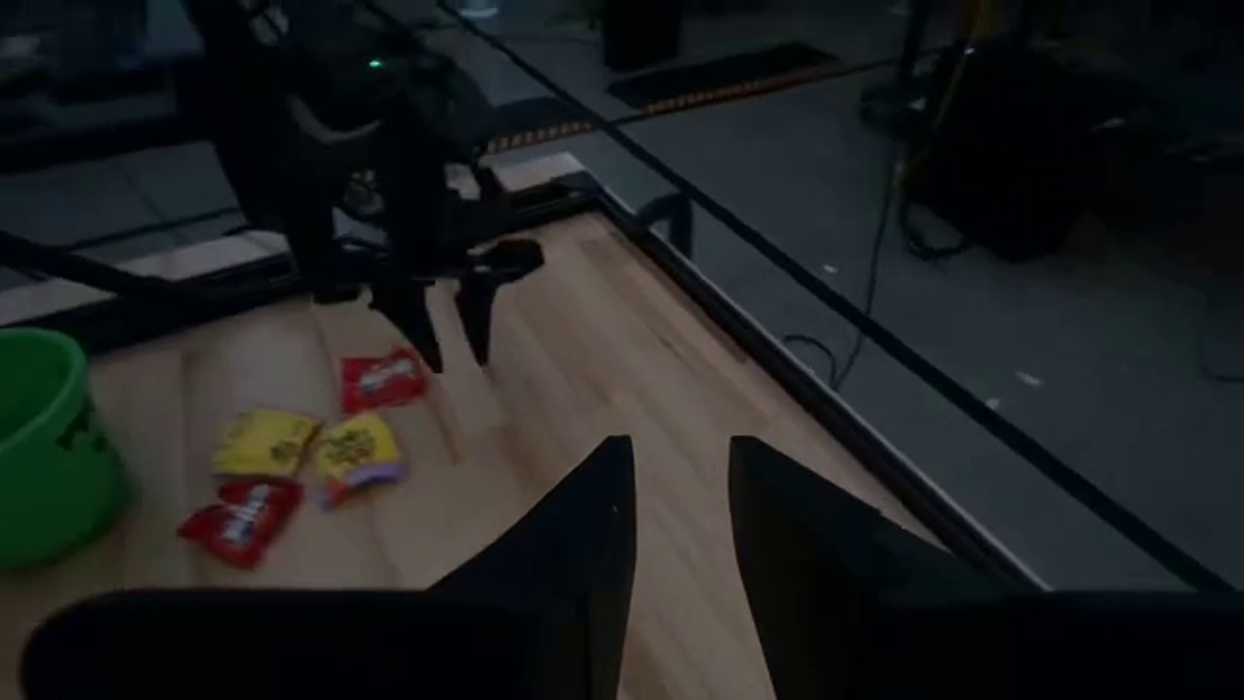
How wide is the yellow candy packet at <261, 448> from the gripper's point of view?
7.5 cm.

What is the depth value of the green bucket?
45.1 cm.

